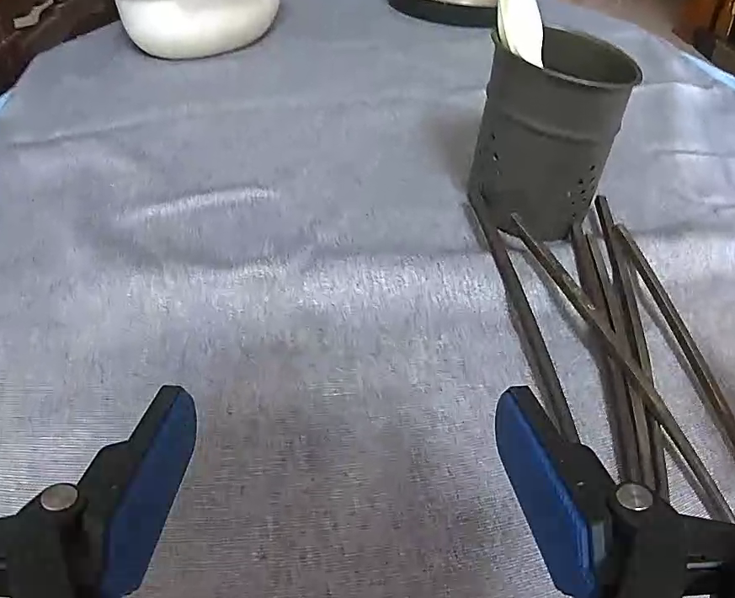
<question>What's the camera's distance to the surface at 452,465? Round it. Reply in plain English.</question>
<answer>Measured from the camera, the surface at 452,465 is 19 centimeters away.</answer>
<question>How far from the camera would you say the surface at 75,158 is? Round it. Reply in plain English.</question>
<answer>The estimated depth of the surface at 75,158 from the camera is 30 centimeters.</answer>
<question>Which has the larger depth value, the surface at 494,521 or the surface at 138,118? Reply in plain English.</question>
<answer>Between the surface at 494,521 and the surface at 138,118, the greater distance from the camera belongs to the surface at 138,118.</answer>
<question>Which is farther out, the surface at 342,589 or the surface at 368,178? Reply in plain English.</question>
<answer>Between the surface at 342,589 and the surface at 368,178, the greater distance from the camera belongs to the surface at 368,178.</answer>
